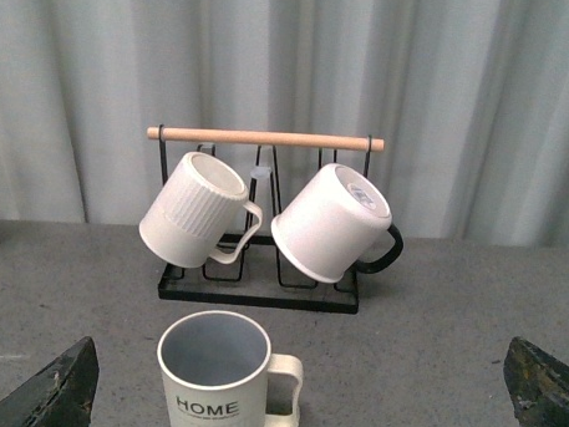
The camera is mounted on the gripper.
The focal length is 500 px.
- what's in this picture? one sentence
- Two white mugs hang tilted on a black wire rack with a wooden bar, and a third mug marked HOME stands in front on a grey surface, with a pale curtain behind and dark gripper tips at the lower edges.
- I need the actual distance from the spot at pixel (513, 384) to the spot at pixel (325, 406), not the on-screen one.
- ~36.0 centimetres
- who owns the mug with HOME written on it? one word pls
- Unknown
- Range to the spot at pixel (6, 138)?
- About 62.2 centimetres from the camera.
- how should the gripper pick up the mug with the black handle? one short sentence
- Grip it gently by the black handle and lift it clear of the rack without knocking the mug beside it.
